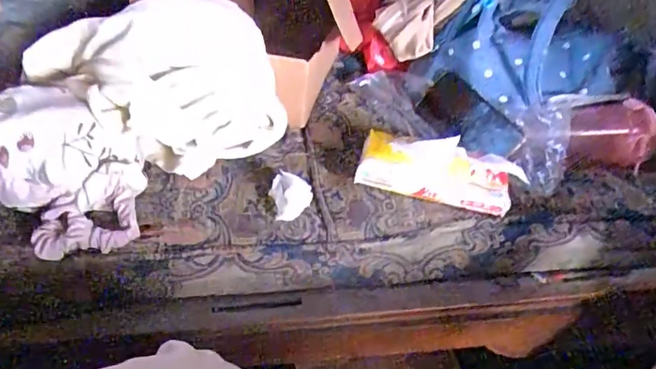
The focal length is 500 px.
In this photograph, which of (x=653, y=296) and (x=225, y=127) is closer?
(x=225, y=127)

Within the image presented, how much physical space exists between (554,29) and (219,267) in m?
0.558

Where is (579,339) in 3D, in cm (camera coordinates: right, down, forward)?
(30.4, 18.9, 62.8)

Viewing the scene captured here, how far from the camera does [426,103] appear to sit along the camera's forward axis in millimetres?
788

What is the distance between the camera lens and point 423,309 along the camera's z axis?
1.850 ft

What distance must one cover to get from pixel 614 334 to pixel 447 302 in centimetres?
21.6

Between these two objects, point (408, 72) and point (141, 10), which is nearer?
point (141, 10)

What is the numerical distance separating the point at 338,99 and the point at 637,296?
460 millimetres

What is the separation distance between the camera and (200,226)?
0.542 metres

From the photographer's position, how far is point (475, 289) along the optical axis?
1.943 ft

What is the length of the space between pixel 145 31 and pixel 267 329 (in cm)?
37.7

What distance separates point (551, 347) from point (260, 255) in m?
0.379

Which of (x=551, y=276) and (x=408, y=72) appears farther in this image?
(x=408, y=72)

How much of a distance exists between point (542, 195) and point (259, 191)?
358 mm

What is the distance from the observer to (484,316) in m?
0.590

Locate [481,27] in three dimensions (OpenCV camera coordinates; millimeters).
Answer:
(218, -225, 743)

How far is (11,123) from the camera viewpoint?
0.470 meters

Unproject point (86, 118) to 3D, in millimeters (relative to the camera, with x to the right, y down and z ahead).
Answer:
(-244, -66, 487)

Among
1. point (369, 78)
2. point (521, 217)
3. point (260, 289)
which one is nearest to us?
point (260, 289)

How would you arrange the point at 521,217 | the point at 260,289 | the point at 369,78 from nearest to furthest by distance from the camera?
1. the point at 260,289
2. the point at 521,217
3. the point at 369,78

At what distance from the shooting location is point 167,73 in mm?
548

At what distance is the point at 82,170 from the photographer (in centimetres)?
47.5

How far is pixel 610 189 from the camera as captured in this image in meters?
0.670
